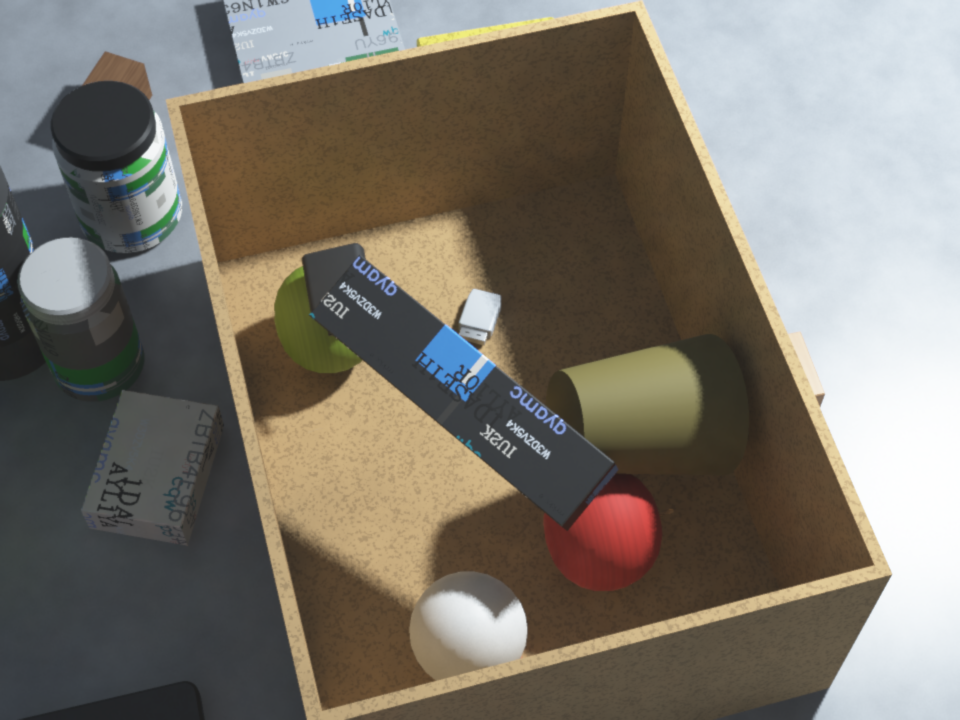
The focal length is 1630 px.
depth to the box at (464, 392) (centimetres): 89
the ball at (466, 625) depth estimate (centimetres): 89
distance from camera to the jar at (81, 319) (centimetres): 98
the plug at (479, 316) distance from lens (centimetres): 108
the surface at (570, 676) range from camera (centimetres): 82
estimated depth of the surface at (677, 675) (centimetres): 86
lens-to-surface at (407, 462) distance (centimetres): 104
